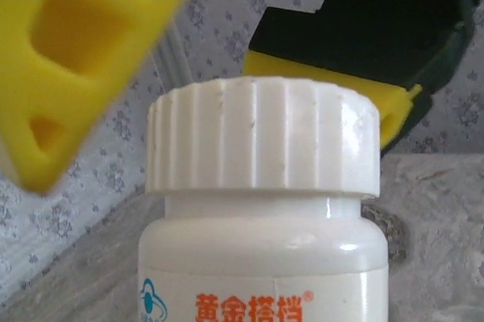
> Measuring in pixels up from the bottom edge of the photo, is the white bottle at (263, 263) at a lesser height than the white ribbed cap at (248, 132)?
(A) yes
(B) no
(A)
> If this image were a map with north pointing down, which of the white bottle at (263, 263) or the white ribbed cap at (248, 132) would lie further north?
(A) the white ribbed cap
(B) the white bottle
(B)
